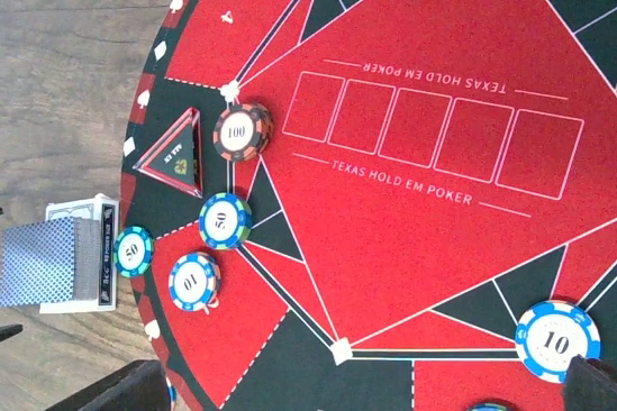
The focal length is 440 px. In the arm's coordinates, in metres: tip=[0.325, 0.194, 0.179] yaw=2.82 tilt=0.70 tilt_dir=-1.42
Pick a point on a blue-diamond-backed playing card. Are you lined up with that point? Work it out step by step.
Blue-diamond-backed playing card: at (38, 249)
Where the gripper would land if lowered straight down: (469, 335)
Offset right in the picture ≈ -0.313 m
Offset up in the picture ≈ 0.056 m
Picture right, in the arm's axes = (cos(yaw), sin(yaw)) = (cos(2.82), sin(2.82)) = (-0.949, 0.316)
Picture up, in the arm's axes = (-sin(yaw), cos(yaw)) = (-0.316, -0.949)
Move = offset right × picture right + offset up × picture up = -0.313 × (-0.949, 0.316) + 0.056 × (-0.316, -0.949) = (0.279, -0.152) m
Target = tip + move = (0.325, 0.194) + (0.279, -0.152) = (0.604, 0.042) m
Distance to move = √(0.279² + (-0.152)²) = 0.318 m
Lined up (within 0.02 m)? 0.318 ≥ 0.02, so no
